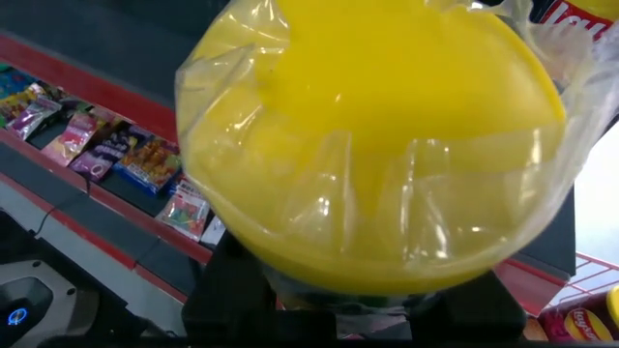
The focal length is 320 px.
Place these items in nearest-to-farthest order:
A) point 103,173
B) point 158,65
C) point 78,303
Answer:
1. point 78,303
2. point 158,65
3. point 103,173

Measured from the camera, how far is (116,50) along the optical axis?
454 millimetres

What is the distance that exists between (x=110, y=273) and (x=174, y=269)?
249 millimetres

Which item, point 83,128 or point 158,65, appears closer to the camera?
point 158,65

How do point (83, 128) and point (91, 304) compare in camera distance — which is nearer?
point (91, 304)

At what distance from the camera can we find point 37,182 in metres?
1.308

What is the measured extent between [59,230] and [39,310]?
1.116m

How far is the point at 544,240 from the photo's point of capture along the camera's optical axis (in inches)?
10.32

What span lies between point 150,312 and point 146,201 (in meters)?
0.516

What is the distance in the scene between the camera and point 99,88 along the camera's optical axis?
16.19 inches

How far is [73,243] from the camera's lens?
3.916 ft

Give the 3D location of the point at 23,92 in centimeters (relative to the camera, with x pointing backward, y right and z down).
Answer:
(-100.8, -90.2, -26.3)

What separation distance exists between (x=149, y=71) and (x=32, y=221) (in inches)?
48.29

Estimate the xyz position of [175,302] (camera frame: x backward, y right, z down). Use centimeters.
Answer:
(-108.0, -45.0, 43.5)

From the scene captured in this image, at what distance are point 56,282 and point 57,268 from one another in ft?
0.075

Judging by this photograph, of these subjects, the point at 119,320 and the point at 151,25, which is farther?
the point at 151,25

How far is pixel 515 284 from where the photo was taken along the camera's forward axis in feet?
0.859

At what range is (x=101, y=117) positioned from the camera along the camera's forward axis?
3.009ft

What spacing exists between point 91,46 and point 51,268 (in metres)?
0.309

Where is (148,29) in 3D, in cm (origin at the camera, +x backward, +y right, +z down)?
(-49.9, -25.1, -23.0)

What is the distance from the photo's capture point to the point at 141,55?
446mm

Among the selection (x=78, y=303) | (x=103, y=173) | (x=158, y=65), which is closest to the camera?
(x=78, y=303)

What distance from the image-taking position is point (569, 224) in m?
0.271
